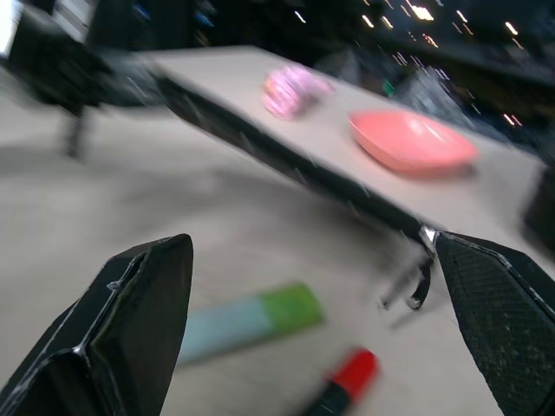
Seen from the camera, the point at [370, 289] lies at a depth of 0.241 meters.
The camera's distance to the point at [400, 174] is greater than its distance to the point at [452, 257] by 0.307 meters.
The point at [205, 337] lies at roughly 0.186 meters from the camera.
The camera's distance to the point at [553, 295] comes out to 0.062 meters.
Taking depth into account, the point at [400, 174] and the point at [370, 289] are 0.200 meters apart.
